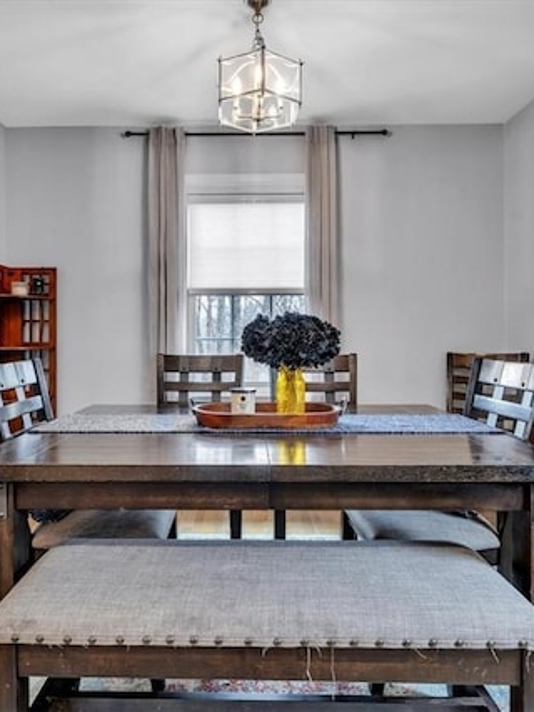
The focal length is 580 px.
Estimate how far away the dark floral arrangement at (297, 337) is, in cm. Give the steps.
Endpoints: (241, 341), (341, 341)
Actual span ≈ 31.6 cm
Span in the image = 341 - 241 = 100 px
Distance from the camera = focal length * actual span / span in the image = 580 * 31.6 / 100 = 183.3 cm
